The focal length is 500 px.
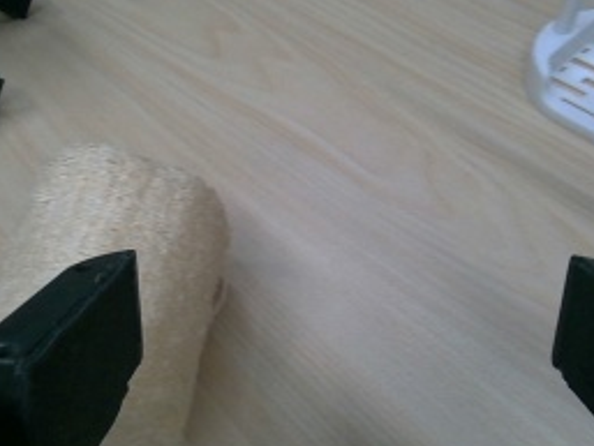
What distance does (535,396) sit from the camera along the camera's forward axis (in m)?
0.150

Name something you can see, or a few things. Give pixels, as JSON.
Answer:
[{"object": "roll", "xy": [137, 248]}]

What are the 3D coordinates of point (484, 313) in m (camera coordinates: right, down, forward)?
(0.062, 0.030, 0.166)

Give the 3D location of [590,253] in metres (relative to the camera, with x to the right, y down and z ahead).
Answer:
(0.103, 0.011, 0.176)

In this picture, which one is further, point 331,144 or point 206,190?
point 331,144

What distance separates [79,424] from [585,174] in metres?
0.197

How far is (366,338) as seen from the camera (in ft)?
0.542

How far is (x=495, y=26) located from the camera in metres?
0.252

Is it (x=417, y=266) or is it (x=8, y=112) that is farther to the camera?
(x=8, y=112)

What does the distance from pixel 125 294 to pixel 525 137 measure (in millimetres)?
182

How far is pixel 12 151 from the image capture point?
0.766 ft

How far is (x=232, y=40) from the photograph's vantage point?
0.869 feet

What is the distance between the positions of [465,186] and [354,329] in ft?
0.245

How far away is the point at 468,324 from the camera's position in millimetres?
165

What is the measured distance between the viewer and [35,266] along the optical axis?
0.123 meters

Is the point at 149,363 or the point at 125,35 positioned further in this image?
the point at 125,35

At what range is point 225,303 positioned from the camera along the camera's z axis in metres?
0.177

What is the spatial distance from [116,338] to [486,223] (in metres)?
0.147
